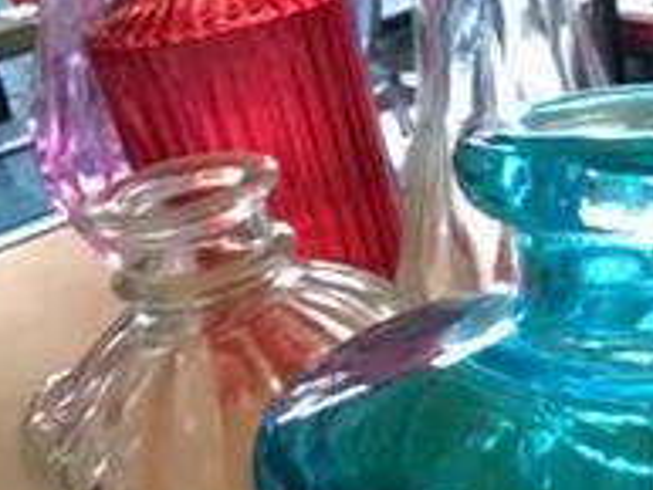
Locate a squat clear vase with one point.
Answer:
(167, 370)

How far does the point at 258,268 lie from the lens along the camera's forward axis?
15.5 centimetres

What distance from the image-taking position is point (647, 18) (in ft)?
10.095

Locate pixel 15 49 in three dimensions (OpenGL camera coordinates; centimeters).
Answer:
(-22.0, 14.0, -90.7)

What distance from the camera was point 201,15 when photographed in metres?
0.244

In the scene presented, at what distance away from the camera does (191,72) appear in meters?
0.244

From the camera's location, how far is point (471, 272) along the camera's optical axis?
7.32 inches

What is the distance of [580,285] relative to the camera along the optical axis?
67 millimetres

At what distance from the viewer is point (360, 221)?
259 mm

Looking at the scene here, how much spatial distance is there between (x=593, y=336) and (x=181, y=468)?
0.093 m

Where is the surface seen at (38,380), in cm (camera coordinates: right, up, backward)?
(-7.3, -3.7, -31.0)

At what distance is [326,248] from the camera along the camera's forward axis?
0.841 ft

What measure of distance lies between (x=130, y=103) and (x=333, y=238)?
0.050 m

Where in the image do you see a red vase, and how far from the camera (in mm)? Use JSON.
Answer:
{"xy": [228, 52], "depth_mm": 243}

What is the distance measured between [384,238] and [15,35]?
2.297 ft

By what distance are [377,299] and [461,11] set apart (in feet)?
0.153
